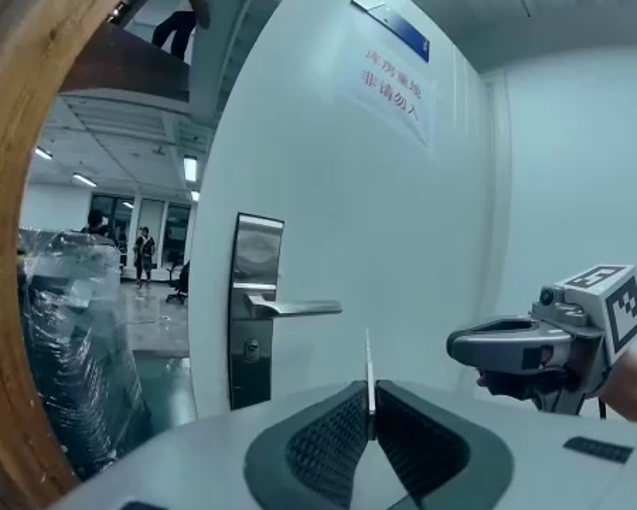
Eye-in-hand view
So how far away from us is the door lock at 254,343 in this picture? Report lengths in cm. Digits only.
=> 33
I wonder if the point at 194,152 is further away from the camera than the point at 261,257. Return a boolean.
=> True
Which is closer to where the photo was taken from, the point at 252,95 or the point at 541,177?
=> point at 252,95
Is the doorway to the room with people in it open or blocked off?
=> Open
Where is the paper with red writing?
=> It is on the door, above the handle.
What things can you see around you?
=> I can see a door with a metal handle, a sign with red writing, a second gripper with black-and-white markers, a pile wrapped in clear plastic, and people in the room beyond.
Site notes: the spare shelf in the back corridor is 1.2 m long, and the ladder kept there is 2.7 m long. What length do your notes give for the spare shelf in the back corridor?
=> The notes say the spare shelf is 1.2 m long.
